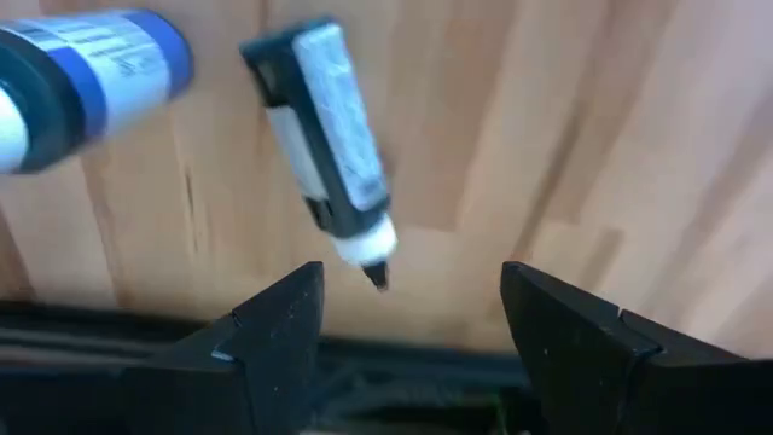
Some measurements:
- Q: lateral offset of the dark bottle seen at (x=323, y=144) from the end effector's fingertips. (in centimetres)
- Left by 3.2 cm
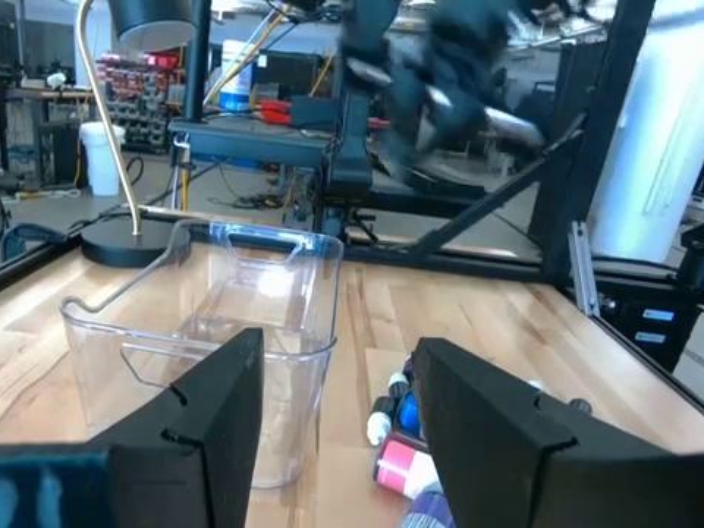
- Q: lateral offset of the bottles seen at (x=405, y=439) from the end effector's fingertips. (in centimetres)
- Right by 5.6 cm
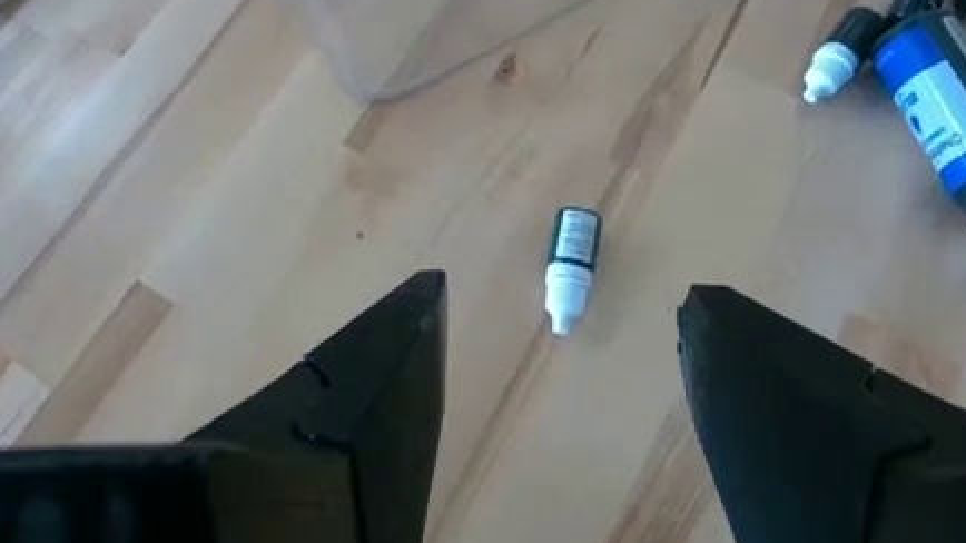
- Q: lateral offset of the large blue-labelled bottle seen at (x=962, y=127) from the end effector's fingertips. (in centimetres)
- Right by 16.1 cm
